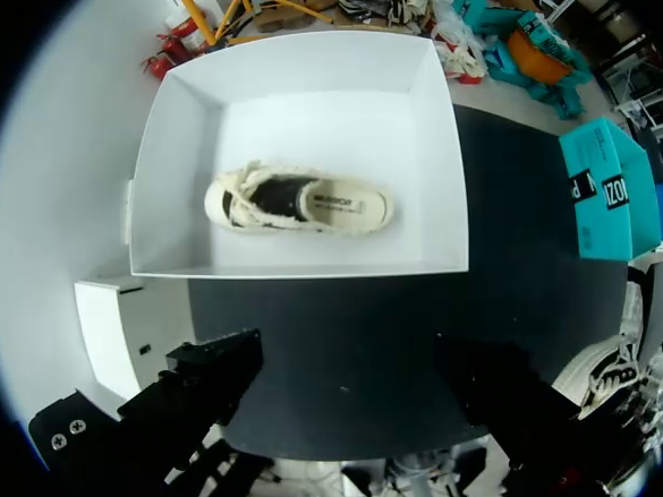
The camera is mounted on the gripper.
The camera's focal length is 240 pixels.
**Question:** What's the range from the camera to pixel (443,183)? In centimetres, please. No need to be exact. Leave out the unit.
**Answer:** 25

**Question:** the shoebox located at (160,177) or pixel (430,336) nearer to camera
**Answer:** shoebox located at (160,177)

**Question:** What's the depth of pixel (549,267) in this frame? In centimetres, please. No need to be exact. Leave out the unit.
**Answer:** 32

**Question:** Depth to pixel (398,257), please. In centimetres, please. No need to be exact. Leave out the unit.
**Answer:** 34

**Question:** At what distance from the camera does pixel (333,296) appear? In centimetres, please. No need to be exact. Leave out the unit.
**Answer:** 34

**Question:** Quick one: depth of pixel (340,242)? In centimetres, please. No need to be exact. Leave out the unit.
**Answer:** 34

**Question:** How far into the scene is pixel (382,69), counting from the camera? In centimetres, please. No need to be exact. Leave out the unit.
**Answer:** 28

